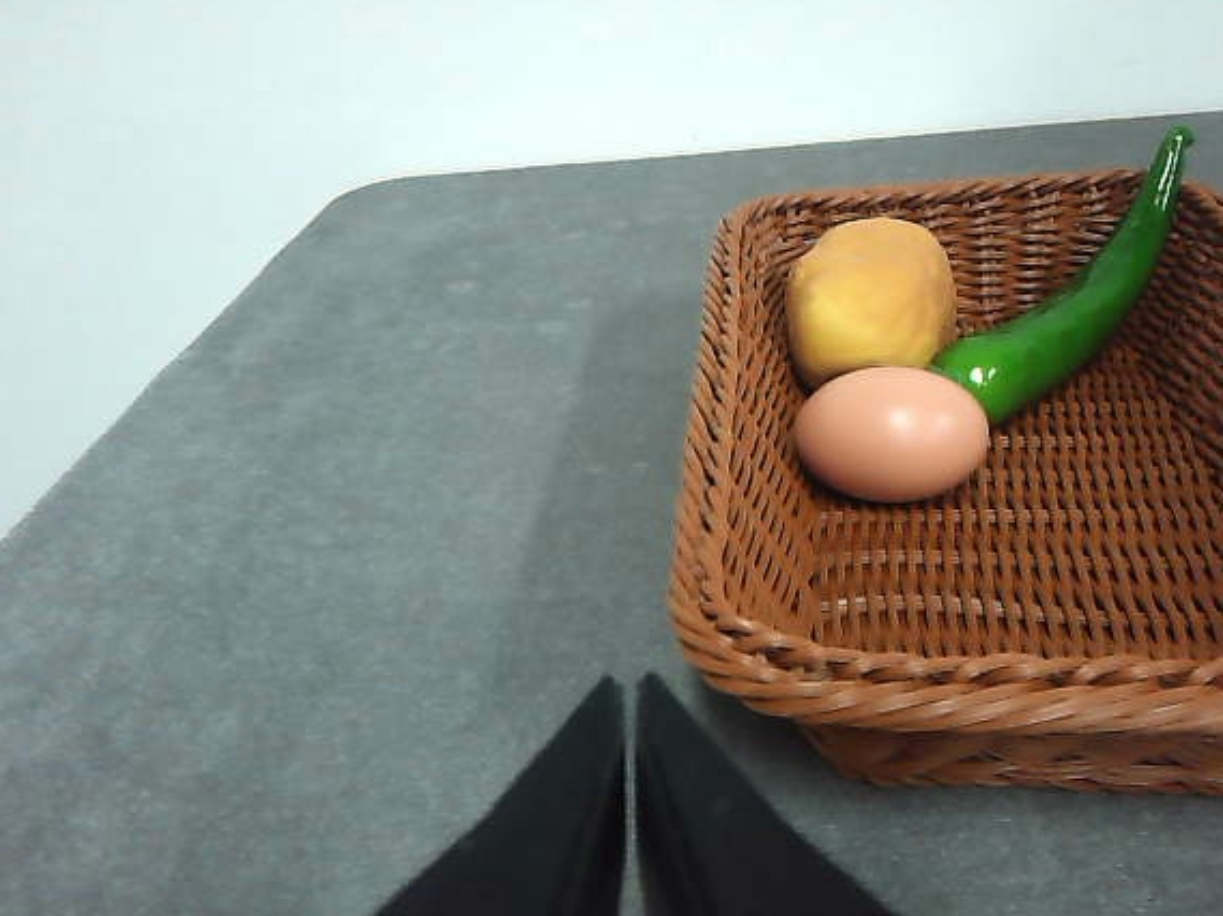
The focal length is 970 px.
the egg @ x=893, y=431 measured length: 0.059 m
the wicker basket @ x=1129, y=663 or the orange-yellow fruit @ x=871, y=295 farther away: The orange-yellow fruit
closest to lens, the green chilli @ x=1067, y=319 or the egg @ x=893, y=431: The egg
